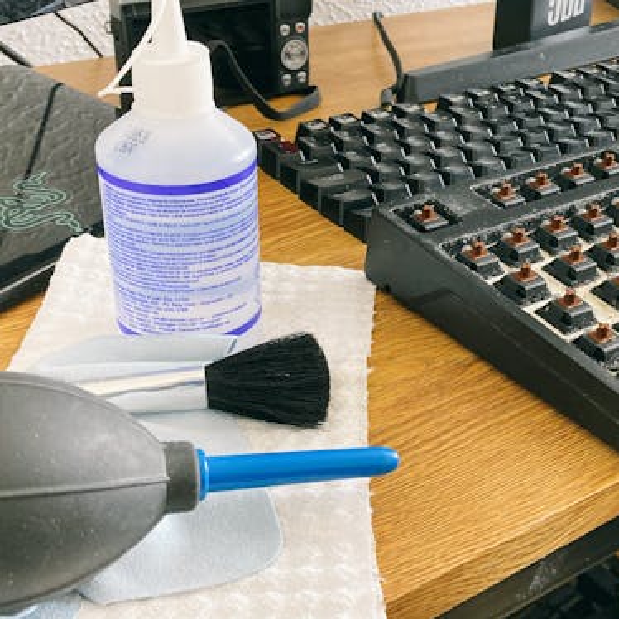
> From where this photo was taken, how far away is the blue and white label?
552 millimetres
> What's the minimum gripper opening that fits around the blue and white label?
67 millimetres
